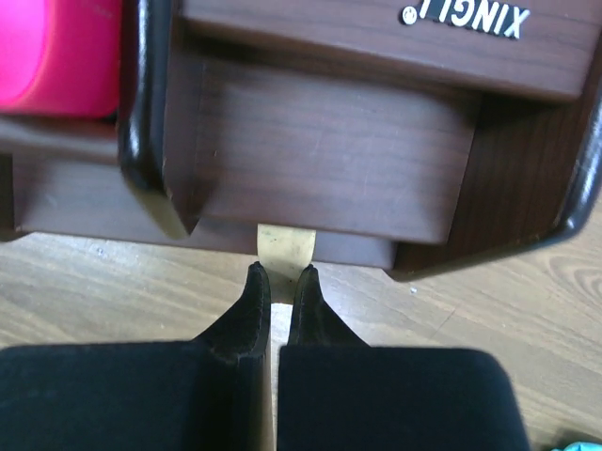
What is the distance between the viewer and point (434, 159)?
0.126 meters

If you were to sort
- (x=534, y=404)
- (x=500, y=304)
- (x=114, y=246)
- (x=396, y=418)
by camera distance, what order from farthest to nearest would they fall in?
(x=534, y=404)
(x=500, y=304)
(x=114, y=246)
(x=396, y=418)

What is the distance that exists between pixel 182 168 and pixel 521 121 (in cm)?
9.5

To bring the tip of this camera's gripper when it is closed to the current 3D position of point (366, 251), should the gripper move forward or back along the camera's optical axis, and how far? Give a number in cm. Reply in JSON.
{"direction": "forward", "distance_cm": 2.8}

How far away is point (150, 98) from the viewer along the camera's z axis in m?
0.070

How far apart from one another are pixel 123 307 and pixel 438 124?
0.190m

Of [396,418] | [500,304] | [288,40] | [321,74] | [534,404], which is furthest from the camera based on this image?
[534,404]

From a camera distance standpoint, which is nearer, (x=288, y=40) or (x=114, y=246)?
(x=288, y=40)

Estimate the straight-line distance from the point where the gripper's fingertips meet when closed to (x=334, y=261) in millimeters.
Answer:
34

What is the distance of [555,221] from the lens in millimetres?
92

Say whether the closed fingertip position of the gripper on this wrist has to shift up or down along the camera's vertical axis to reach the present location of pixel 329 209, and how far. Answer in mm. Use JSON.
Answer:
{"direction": "up", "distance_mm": 26}

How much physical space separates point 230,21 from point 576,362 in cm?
31.9

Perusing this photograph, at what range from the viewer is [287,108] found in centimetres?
11.6

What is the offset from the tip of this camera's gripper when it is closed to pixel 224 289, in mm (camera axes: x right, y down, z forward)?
(-40, 17, 68)

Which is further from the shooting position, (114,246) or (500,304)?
(500,304)

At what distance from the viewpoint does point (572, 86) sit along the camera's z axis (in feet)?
0.281

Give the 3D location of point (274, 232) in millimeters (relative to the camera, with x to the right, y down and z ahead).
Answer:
(-11, 2, 142)

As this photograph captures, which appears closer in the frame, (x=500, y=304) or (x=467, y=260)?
(x=467, y=260)

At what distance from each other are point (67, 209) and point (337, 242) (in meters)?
0.117

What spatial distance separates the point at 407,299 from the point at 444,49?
0.181 metres

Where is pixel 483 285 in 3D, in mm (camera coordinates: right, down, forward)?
(119, 38, 242)

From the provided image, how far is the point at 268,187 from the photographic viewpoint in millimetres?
122

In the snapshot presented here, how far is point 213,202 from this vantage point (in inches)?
4.75

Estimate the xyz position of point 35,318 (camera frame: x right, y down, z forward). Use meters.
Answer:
(-0.150, 0.051, 0.205)

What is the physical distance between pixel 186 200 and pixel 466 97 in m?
0.096

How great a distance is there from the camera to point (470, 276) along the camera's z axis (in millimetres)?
239

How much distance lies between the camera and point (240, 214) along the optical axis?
0.405 ft
